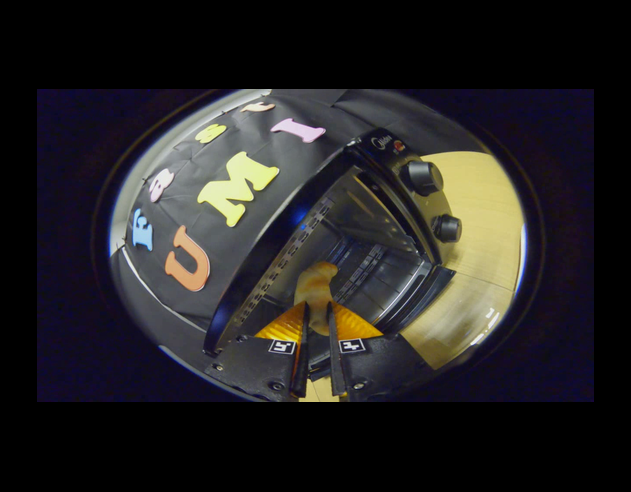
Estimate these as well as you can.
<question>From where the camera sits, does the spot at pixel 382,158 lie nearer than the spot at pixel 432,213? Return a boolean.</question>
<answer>True</answer>
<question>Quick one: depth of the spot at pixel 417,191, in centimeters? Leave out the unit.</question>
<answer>8.7</answer>
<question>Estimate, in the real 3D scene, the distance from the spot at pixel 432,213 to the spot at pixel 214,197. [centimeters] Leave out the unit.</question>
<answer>75.7</answer>
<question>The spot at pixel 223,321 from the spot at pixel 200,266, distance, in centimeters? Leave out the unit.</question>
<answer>58.1</answer>
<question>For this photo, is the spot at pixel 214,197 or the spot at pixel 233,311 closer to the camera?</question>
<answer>spot at pixel 233,311</answer>
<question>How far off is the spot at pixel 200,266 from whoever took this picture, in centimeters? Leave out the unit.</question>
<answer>46.1</answer>
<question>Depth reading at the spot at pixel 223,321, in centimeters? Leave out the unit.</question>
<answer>8.5</answer>
